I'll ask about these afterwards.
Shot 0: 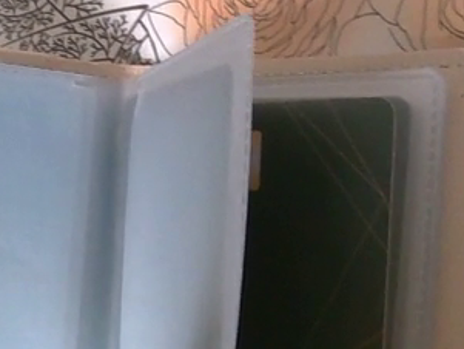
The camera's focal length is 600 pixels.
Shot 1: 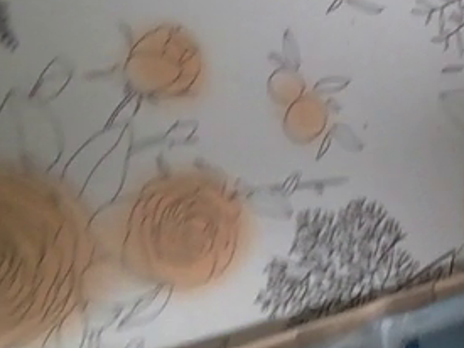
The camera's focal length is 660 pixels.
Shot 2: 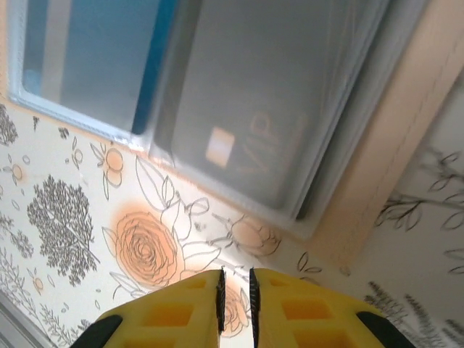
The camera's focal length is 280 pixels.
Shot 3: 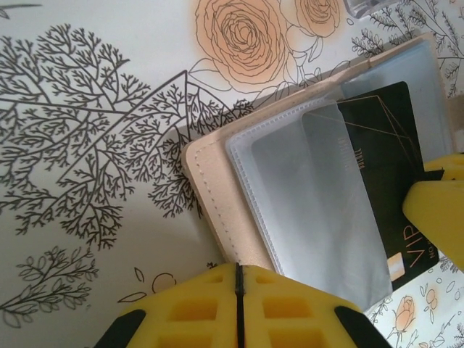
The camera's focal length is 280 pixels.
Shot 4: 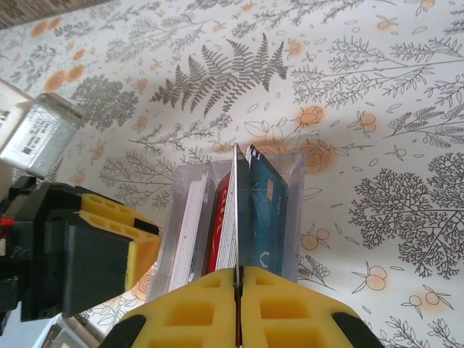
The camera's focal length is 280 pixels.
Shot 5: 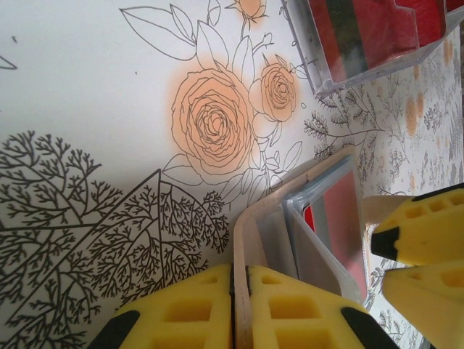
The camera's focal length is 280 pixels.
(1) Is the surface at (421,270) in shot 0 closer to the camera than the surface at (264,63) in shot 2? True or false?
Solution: False.
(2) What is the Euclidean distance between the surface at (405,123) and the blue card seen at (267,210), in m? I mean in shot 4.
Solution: Around 0.141 m.
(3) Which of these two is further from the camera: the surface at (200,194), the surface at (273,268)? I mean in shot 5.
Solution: The surface at (273,268).
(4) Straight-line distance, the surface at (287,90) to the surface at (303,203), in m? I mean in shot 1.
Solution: Around 0.030 m.
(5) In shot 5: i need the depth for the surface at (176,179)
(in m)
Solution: Around 0.091 m.
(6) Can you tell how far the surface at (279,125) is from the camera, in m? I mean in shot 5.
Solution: Around 0.129 m.
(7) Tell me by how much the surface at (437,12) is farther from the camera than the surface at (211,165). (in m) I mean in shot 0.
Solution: Around 0.021 m.
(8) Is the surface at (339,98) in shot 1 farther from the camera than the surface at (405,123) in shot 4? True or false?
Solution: False.
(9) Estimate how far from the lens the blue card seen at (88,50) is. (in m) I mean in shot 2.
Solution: Around 0.105 m.
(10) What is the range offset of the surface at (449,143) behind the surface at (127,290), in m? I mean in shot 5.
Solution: Around 0.360 m.
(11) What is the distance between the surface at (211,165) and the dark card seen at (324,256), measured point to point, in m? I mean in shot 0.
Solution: Around 0.033 m.
